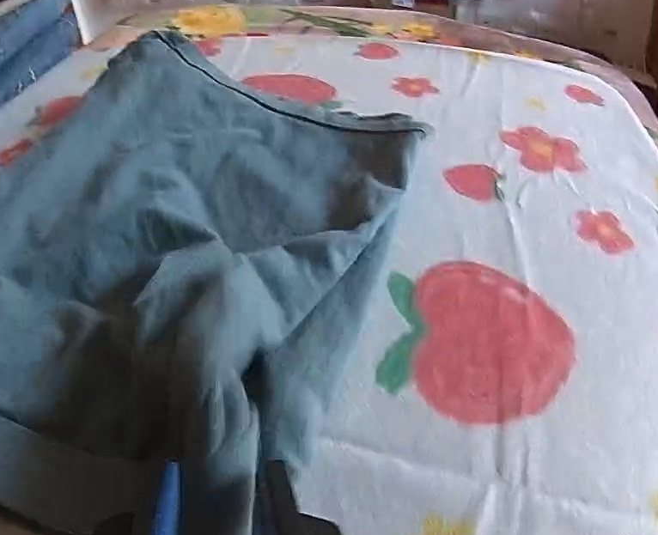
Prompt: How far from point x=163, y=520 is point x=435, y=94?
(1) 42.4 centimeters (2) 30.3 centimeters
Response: 1

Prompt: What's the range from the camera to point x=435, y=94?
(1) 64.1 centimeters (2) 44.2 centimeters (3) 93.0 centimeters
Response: 2

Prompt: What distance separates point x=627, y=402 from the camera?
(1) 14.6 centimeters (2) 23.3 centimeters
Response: 2

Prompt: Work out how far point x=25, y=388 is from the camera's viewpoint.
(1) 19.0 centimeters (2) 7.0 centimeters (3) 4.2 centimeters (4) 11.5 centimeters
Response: 1

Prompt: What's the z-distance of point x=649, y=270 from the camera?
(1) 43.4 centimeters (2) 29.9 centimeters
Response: 2

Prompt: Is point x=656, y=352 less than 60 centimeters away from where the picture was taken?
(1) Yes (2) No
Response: 1

